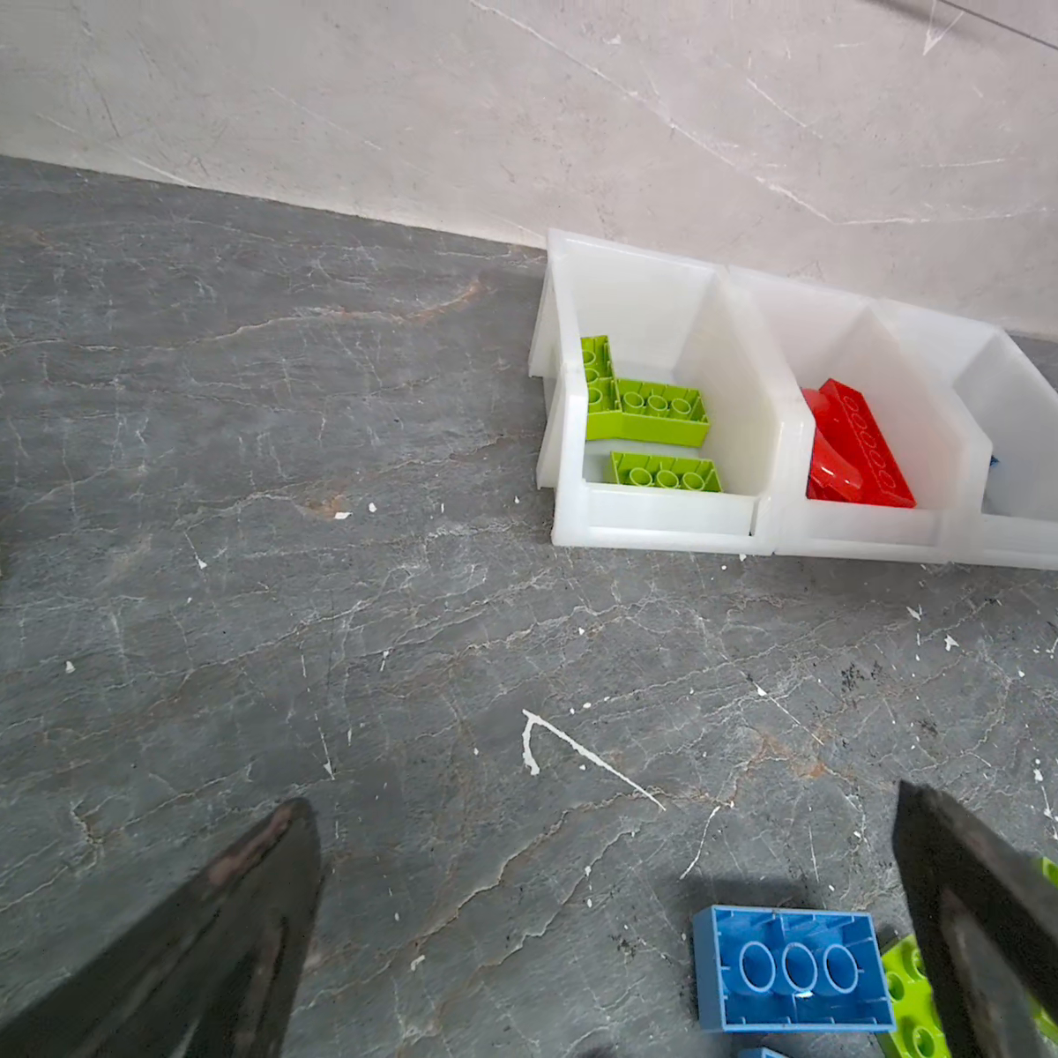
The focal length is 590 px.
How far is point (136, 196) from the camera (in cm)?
38.9
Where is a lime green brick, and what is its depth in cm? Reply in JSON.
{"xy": [660, 472], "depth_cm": 32.2}
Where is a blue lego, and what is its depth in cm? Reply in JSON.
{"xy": [785, 967], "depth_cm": 20.1}
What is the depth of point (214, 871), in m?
0.074
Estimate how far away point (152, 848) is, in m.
0.192
